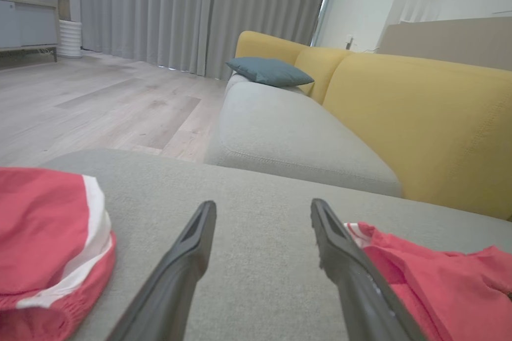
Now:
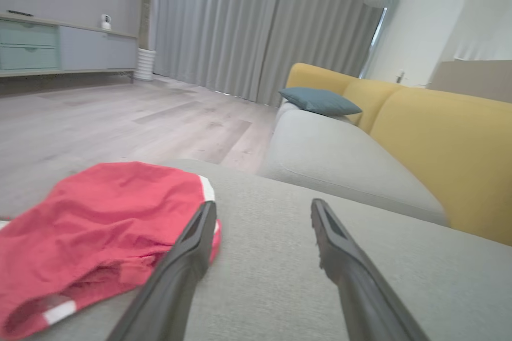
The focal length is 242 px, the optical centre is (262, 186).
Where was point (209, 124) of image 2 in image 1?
[151, 103]
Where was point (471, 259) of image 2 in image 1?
[430, 236]
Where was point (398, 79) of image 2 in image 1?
[347, 45]
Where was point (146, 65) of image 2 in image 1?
[72, 40]
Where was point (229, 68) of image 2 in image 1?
[171, 39]
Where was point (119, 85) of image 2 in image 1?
[39, 65]
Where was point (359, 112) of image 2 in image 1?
[311, 81]
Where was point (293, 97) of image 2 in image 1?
[242, 68]
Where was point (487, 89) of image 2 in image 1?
[433, 51]
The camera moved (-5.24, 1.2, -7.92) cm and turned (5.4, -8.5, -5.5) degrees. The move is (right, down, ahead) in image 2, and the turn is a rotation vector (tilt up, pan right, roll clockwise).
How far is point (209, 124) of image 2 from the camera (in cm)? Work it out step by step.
Same point in image 1: (151, 103)
Lens distortion: small
Corrected for the turn = (151, 103) rotated by (-5.4, 8.5, 5.5) degrees = (201, 124)
Disparity in x = 201 - 209 = -8 px, too small to triangulate
Depth by eye ≈ 204.5 cm
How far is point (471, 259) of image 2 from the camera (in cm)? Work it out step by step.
Same point in image 1: (430, 236)
Lens distortion: too large to triangulate
Depth by eye ≈ 39.2 cm
